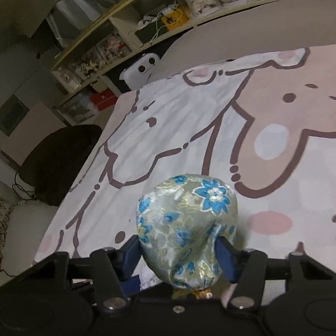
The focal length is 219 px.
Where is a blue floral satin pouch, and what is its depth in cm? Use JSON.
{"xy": [191, 223], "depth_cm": 12.3}
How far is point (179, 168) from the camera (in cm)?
32.7
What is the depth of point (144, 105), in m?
0.502
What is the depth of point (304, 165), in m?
0.227
